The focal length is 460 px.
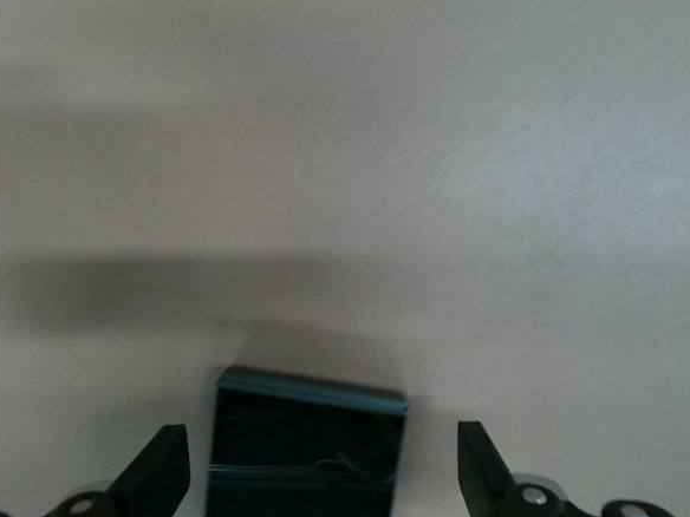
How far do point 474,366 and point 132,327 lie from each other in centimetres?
13.6

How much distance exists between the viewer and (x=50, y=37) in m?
0.180

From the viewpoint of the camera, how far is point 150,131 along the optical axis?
7.03 inches

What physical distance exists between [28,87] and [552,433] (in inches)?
9.63

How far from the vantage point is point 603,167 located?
0.539ft

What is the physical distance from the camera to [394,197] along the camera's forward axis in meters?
0.172

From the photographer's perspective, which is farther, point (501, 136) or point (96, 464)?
point (96, 464)

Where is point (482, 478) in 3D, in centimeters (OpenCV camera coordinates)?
(3.6, 5.8, 11.8)

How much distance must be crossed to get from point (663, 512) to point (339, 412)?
10.1 cm

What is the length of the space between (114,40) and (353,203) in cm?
11.2

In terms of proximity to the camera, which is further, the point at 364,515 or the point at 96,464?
the point at 96,464

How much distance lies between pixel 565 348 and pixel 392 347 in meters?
0.065

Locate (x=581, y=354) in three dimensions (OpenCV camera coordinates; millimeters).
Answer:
(89, 36, 169)

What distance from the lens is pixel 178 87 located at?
177 millimetres

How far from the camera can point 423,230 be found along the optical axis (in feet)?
0.563

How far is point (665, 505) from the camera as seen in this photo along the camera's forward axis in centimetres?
16.9

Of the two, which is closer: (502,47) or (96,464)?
(502,47)

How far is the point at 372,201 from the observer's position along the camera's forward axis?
0.566 feet

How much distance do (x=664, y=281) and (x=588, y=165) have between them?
5.1 centimetres

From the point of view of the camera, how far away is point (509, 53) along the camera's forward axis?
165 millimetres

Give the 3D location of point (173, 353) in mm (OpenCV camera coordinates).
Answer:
(-69, 38, 183)
